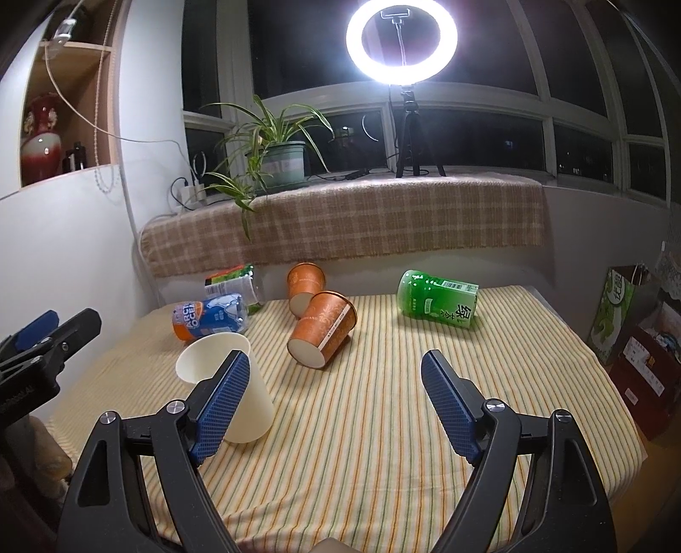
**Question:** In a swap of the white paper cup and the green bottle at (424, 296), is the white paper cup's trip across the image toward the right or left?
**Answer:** right

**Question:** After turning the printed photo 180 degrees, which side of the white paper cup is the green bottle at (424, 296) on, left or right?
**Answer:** left

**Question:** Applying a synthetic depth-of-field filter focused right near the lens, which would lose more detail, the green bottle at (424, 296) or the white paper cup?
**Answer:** the green bottle

